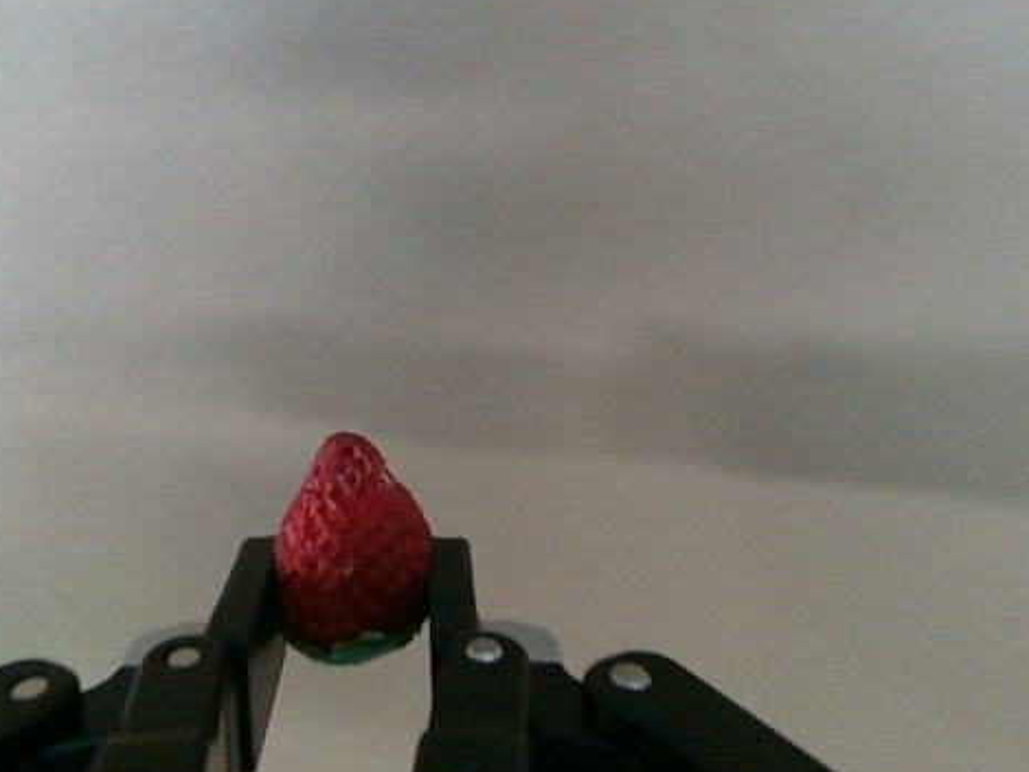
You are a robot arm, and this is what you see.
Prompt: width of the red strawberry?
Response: It measures about 2.7 centimeters.

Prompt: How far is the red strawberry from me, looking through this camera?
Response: 14.0 centimeters or so.

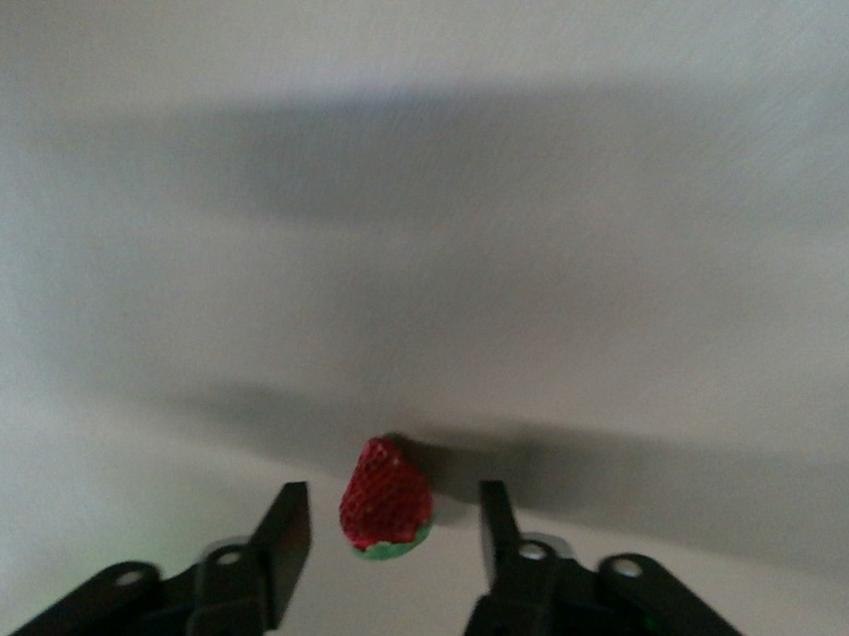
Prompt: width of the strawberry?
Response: It measures about 2.9 centimeters.

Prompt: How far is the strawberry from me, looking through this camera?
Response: 16.0 centimeters or so.

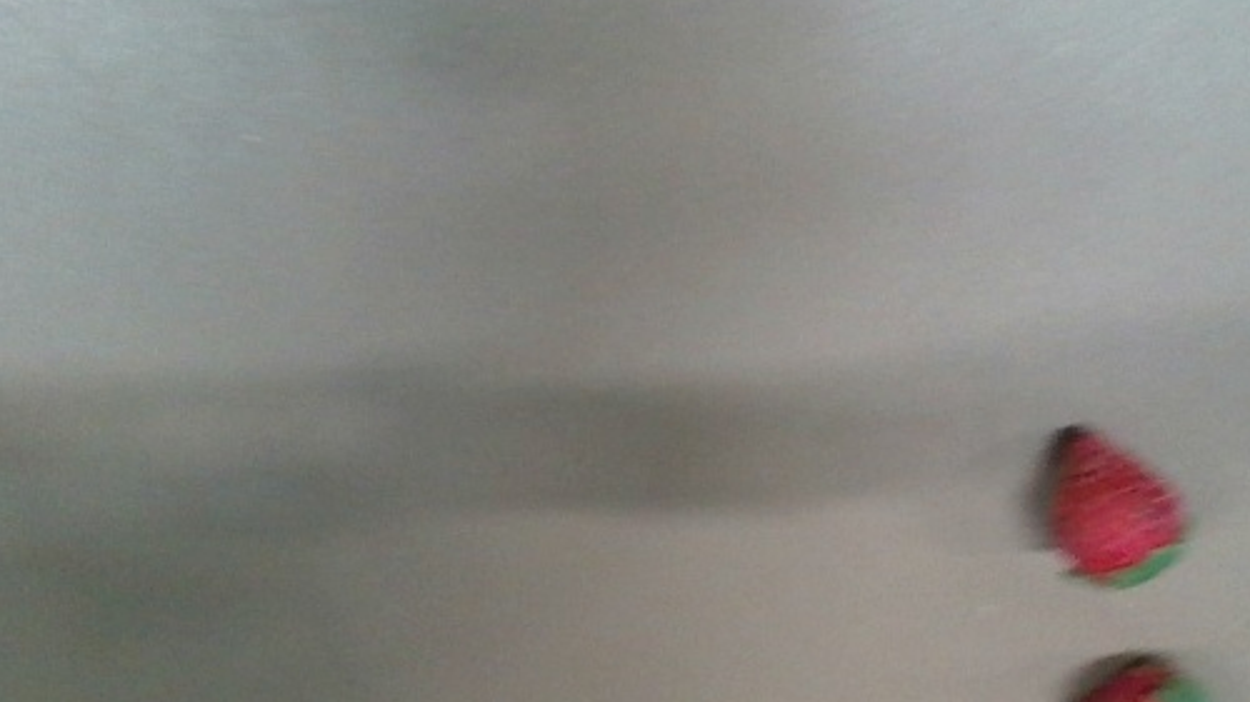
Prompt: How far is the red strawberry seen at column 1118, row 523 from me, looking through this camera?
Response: 22.6 centimeters or so.

